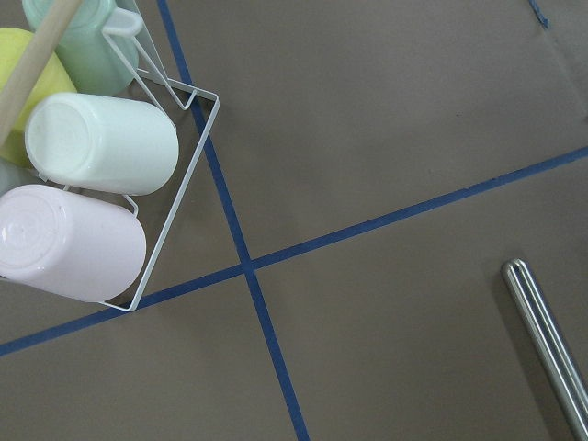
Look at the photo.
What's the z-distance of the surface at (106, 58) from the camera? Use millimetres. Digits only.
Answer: 322
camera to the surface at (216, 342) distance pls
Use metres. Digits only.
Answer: 0.392
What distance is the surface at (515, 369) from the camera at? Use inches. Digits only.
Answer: 15.6
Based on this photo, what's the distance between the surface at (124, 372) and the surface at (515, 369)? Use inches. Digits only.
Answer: 14.1
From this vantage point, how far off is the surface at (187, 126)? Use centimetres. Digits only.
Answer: 43.8
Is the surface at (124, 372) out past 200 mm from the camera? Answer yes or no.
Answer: Yes
